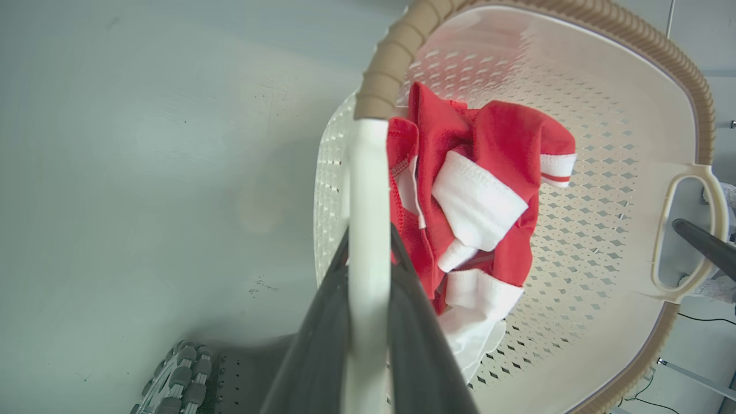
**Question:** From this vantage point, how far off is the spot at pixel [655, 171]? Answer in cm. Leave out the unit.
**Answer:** 19.9

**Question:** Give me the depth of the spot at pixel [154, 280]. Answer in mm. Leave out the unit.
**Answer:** 354

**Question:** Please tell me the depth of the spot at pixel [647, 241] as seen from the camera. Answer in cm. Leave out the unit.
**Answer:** 20.8

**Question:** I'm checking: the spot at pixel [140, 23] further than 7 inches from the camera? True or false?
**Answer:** true

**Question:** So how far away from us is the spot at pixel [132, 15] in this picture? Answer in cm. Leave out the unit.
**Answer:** 28.4

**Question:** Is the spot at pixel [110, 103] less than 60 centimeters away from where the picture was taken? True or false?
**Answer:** true

